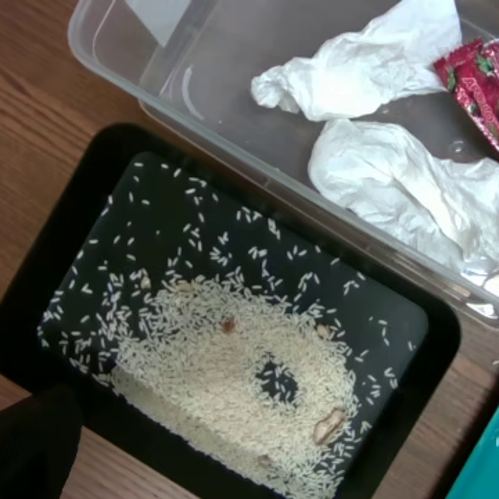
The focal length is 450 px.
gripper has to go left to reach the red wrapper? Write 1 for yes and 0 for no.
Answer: 0
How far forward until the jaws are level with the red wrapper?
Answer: 23.1 centimeters
